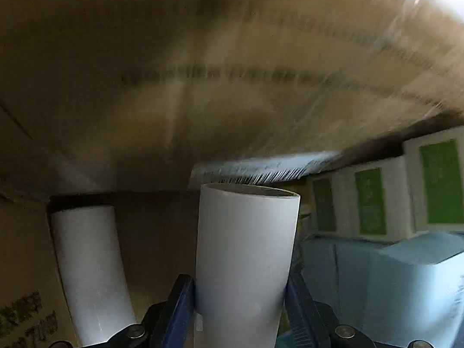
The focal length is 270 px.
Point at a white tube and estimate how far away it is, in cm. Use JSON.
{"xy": [245, 285], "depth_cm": 9.9}
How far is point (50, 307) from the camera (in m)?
0.113
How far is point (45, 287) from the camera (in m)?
0.114
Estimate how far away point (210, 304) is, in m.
0.105
